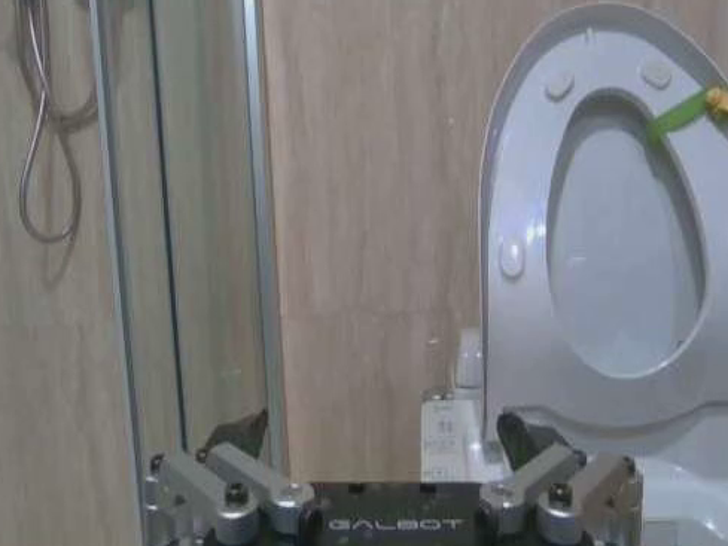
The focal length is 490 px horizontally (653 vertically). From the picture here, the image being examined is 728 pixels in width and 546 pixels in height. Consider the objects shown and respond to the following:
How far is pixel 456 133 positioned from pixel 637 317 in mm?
448

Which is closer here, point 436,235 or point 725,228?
point 725,228

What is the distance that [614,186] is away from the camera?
712 mm

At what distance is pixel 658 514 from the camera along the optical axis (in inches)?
24.18

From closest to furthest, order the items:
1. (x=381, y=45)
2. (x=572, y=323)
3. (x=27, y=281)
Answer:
(x=572, y=323) → (x=381, y=45) → (x=27, y=281)

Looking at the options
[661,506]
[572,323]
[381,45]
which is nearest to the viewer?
[661,506]

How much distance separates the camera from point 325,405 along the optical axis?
1062 mm

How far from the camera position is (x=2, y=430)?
1.120 metres

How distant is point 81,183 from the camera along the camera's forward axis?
3.488 ft

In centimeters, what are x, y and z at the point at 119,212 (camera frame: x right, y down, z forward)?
(-27.4, -5.1, 53.9)

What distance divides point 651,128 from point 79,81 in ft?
3.603

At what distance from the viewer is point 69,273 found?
1081mm

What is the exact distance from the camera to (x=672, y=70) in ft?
2.224

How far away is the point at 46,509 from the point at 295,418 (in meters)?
0.623

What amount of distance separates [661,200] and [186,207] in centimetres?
68.4

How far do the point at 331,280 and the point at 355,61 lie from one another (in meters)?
0.347

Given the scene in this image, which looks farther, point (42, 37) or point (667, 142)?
point (42, 37)

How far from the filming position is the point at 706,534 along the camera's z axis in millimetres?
595

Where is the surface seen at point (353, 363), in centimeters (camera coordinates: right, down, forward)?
(-2.5, 14.8, 104.8)

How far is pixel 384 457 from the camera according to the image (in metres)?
1.060

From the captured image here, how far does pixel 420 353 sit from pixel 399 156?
31.4 centimetres

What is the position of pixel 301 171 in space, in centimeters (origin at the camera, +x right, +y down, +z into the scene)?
(-13.6, -16.1, 103.0)

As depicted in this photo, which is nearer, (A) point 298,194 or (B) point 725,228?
(B) point 725,228
